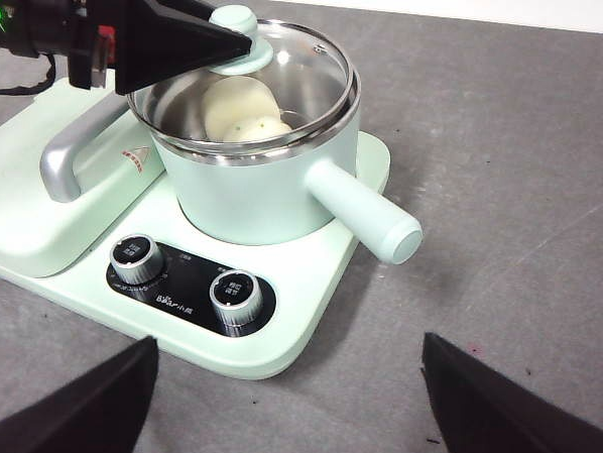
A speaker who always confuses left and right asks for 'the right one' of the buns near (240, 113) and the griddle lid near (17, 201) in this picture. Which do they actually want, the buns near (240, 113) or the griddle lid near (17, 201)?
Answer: The griddle lid
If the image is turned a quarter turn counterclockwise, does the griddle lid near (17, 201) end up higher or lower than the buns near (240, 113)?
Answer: Lower
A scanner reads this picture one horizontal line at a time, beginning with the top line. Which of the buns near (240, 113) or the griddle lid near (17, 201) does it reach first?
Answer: The buns
